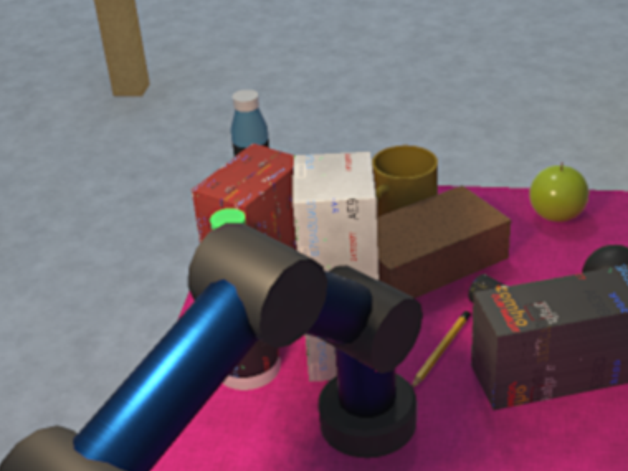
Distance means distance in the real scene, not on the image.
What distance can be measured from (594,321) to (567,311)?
0.97 inches

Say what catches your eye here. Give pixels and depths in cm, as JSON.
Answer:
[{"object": "box", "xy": [440, 242], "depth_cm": 105.0}, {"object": "pencil", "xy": [442, 347], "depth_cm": 97.9}]

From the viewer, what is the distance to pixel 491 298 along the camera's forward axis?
35.64 inches

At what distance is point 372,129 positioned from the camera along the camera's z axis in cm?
284.3

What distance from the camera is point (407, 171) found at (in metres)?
1.185

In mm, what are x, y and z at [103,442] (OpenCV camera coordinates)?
(-131, 128, 620)

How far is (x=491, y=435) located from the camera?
0.889 meters

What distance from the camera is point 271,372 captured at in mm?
963

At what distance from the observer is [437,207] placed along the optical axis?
43.53 inches

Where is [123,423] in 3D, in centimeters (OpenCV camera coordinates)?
(-12.0, 11.8, 62.7)

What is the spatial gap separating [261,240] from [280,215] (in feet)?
0.940

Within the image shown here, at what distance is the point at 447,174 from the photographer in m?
2.620

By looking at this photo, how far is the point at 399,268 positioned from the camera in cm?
102.3
